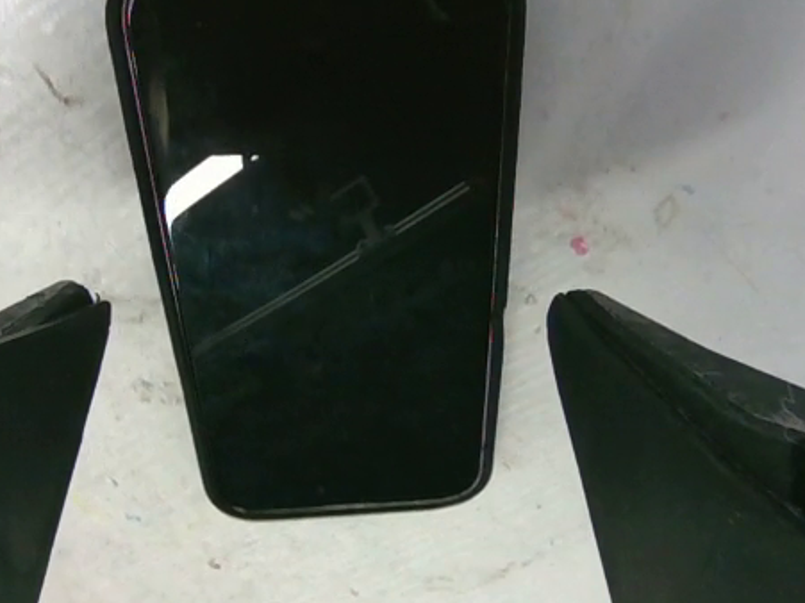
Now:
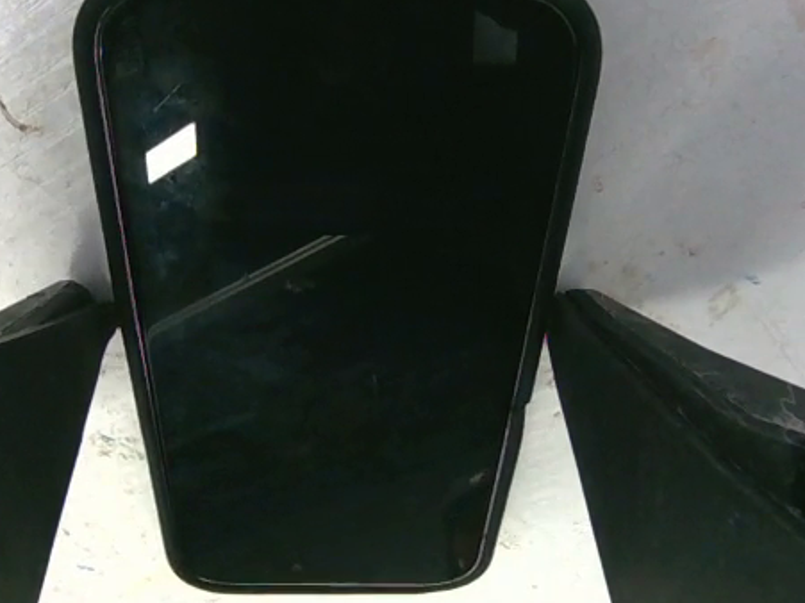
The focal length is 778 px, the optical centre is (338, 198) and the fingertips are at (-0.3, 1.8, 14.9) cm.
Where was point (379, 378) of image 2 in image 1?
[375, 296]
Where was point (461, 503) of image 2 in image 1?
[460, 420]
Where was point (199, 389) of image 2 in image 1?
[223, 319]
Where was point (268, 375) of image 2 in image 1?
[281, 298]
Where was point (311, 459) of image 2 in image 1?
[322, 379]
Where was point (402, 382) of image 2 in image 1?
[395, 299]
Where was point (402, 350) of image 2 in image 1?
[393, 269]
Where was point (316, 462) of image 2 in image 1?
[327, 382]
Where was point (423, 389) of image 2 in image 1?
[414, 305]
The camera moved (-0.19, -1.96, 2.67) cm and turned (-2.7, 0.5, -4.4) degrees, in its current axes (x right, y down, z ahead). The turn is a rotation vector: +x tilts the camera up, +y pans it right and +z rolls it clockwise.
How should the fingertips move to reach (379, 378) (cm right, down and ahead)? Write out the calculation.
Same point in image 1: (375, 296)
Lens distortion: small
Without the rotation = (375, 296) rotated by (2.7, -0.5, 4.4) degrees = (362, 261)
Parallax in y = 261 - 378 = -117 px
Pixels from centre = 261 - 198 = 63 px
Depth = (focal length * move down - pixels from centre * move ahead) / parallax = (778 * (-1.96) - 63 * 2.67) / (-117) = (-1524.88 - 168.21) / (-117) = -1693.09 / (-117) = 14.5 cm
Right of the camera = (x - centre x) * depth / focal length = (379 - 338) * 14.5 / 778 = 0.8 cm
Down from the camera = (y - centre y) * depth / focal length = (378 - 198) * 14.5 / 778 = 3.4 cm
Offset = (right, down, depth) - fingertips = (0.8, 3.4, 14.5) - (-0.3, 1.8, 14.9) = (1.1, 1.6, -0.4) cm
Between the fingers? yes
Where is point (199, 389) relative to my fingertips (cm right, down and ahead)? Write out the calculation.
Same point in image 1: (223, 319)
Lens distortion: small
Without the rotation = (223, 319) rotated by (2.7, -0.5, 4.4) degrees = (209, 273)
Parallax in y = 273 - 389 = -116 px
Pixels from centre = 273 - 198 = 75 px
Depth = (focal length * move down - pixels from centre * move ahead) / parallax = (778 * (-1.96) - 75 * 2.67) / (-116) = (-1524.88 - 200.25) / (-116) = -1725.13 / (-116) = 14.9 cm
Right of the camera = (x - centre x) * depth / focal length = (199 - 338) * 14.9 / 778 = -2.7 cm
Down from the camera = (y - centre y) * depth / focal length = (389 - 198) * 14.9 / 778 = 3.7 cm
Offset = (right, down, depth) - fingertips = (-2.7, 3.7, 14.9) - (-0.3, 1.8, 14.9) = (-2.4, 1.9, 0.0) cm
Between the fingers? maybe
